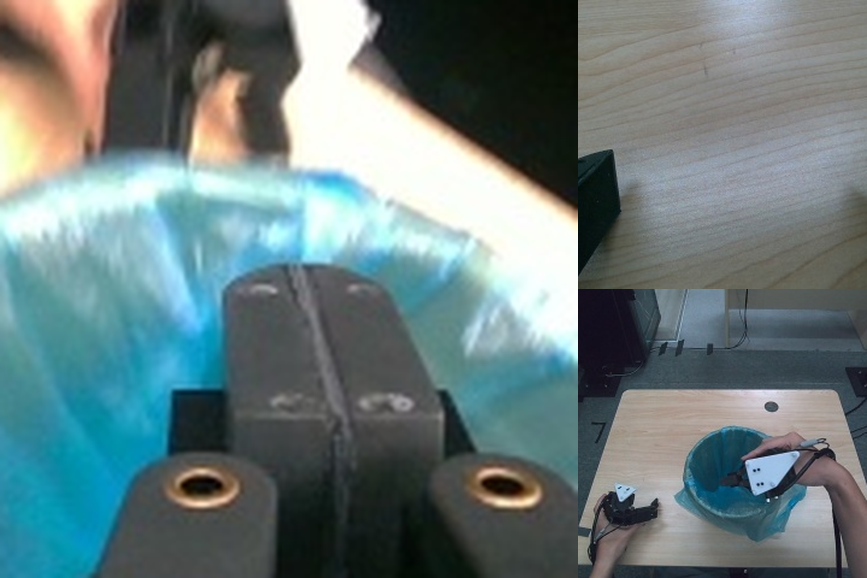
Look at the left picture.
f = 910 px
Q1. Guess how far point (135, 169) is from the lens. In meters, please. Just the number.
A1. 0.168

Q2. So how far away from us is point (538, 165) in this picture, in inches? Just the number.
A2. 56.5

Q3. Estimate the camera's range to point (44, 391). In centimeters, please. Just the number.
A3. 15.9

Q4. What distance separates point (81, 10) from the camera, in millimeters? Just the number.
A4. 376

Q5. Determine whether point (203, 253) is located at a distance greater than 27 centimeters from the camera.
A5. No.

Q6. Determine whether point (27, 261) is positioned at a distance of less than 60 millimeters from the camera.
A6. No.

